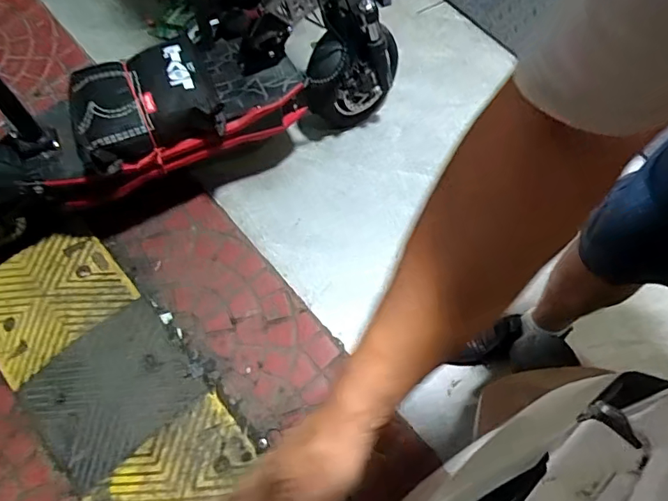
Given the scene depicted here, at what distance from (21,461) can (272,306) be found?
0.57 metres

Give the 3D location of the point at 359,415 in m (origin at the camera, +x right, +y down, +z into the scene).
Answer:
(0.018, 0.115, 0.336)

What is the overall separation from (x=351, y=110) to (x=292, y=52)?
0.39 m

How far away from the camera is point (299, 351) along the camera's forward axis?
3.207 feet

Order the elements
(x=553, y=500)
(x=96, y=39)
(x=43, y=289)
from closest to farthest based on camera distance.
(x=553, y=500) → (x=43, y=289) → (x=96, y=39)

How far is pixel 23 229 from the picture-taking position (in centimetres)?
100.4

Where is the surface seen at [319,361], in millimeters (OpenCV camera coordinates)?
(-29, 223, 969)

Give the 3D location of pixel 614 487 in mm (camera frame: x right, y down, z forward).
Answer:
(151, 128, 260)

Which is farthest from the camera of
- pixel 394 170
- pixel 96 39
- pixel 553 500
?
pixel 96 39

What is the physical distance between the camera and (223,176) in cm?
112.4

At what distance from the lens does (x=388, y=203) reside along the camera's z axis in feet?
3.68

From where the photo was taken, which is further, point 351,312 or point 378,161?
point 378,161

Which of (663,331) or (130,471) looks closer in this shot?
(130,471)

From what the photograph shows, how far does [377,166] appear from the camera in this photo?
1168 mm

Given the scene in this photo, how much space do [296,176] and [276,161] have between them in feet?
0.20

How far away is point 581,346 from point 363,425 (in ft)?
2.91

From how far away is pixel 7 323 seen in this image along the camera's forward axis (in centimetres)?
98.7

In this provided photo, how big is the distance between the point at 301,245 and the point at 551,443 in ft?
2.39

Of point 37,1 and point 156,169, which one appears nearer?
point 156,169

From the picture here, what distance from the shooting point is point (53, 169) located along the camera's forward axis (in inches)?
34.98

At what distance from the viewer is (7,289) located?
39.56 inches

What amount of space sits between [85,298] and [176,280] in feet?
0.60

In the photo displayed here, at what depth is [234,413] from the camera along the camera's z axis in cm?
93.7
